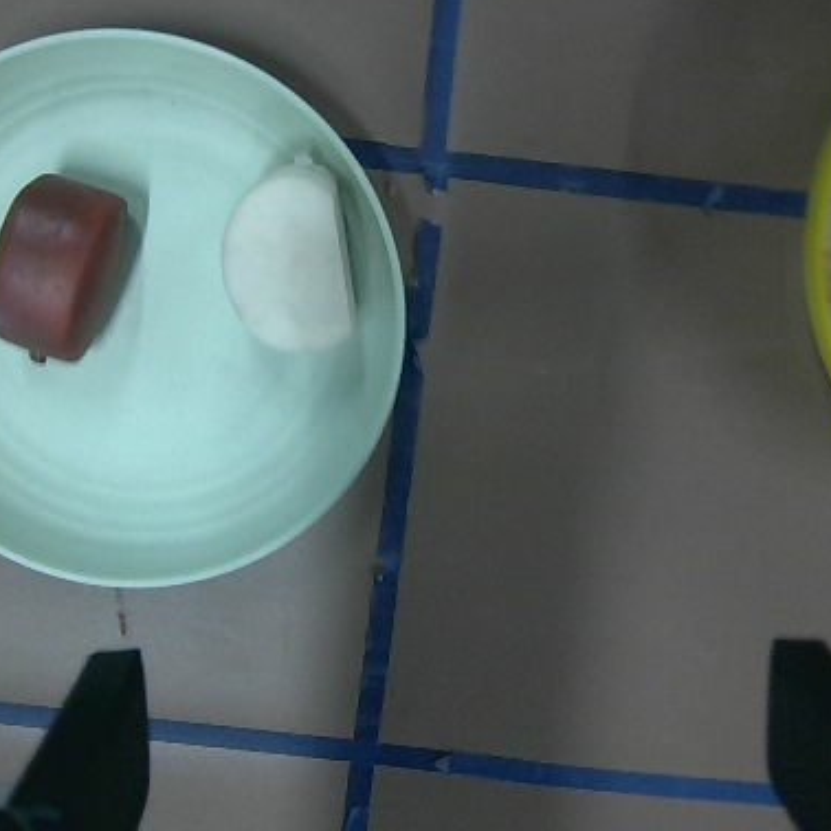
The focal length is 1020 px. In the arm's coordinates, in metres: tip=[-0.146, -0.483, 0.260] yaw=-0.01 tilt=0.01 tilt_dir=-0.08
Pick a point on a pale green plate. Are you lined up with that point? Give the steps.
Pale green plate: pixel (161, 458)
Going straight down, the gripper lands at: (400, 386)
Offset right in the image: about -0.094 m
Offset up in the image: about -0.025 m
Image right, in the arm's axes = (cos(yaw), sin(yaw)) = (cos(-0.01), sin(-0.01)) = (1.000, -0.010)
Image up, in the arm's axes = (-sin(yaw), cos(yaw)) = (0.010, 1.000)
Move = offset right * image right + offset up * image up = -0.094 * (1.000, -0.010) + (-0.025) * (0.010, 1.000) = (-0.094, -0.024) m
Target = tip + move = (-0.146, -0.483) + (-0.094, -0.024) = (-0.240, -0.507) m
Distance to move = sqrt((-0.094)^2 + (-0.024)^2) = 0.097 m
Lined up (within 0.02 m)? 0.097 >= 0.02, so no
